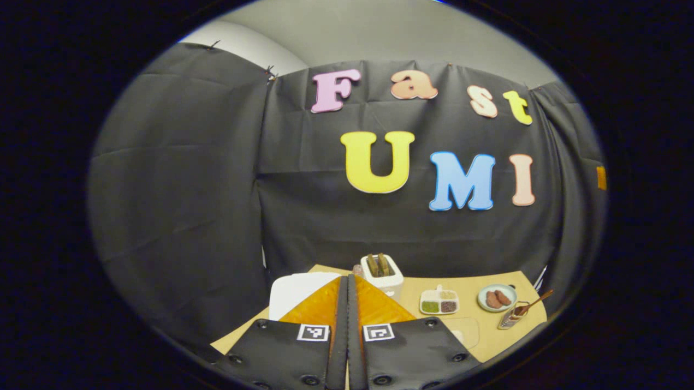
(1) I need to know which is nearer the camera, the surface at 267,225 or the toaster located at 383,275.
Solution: The toaster located at 383,275 is the nearer one.
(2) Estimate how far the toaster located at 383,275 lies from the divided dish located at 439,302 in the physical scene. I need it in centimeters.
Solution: approx 30.1cm
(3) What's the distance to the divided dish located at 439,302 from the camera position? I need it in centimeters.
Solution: Approximately 51.0cm.
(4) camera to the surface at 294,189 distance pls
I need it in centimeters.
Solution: Estimated at 95.4cm.
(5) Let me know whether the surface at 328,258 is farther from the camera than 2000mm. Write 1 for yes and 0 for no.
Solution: 0
